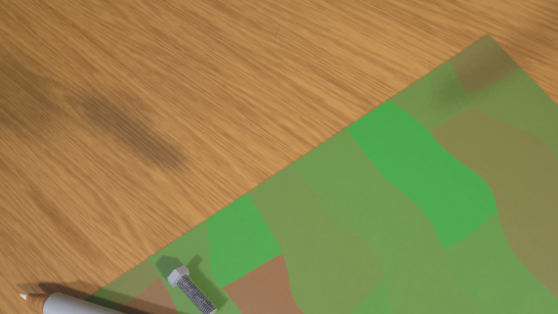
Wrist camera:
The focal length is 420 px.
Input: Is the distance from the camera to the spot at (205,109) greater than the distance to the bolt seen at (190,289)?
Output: Yes.
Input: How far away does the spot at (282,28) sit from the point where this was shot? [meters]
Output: The spot at (282,28) sits about 0.282 m away.
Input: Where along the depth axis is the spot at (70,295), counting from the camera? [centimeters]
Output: It's 26.9 cm away.
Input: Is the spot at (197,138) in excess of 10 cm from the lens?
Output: Yes.
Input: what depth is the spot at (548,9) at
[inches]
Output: Close to 9.6 in.
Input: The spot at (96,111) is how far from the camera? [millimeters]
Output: It's roughly 301 mm from the lens.
